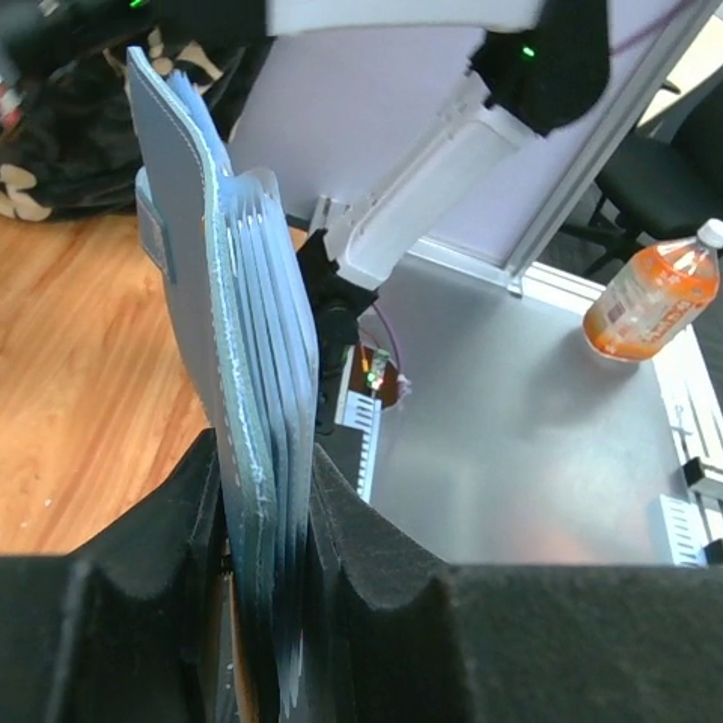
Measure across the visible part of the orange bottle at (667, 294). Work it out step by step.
Physical size ≈ 10.1 cm
Opposite edges: (632, 259), (692, 319)
Apparent size = sqrt((692 - 632)^2 + (319 - 259)^2) = 85 px
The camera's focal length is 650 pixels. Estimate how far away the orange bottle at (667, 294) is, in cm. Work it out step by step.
Depth = focal length * physical size / apparent size = 650 * 10.1 / 85 = 77.2 cm
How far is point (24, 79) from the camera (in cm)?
38.4
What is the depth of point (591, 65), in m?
0.44
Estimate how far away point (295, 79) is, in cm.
82.5
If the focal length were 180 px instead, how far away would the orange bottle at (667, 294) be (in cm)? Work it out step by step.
Depth = focal length * physical size / apparent size = 180 * 10.1 / 85 = 21.4 cm
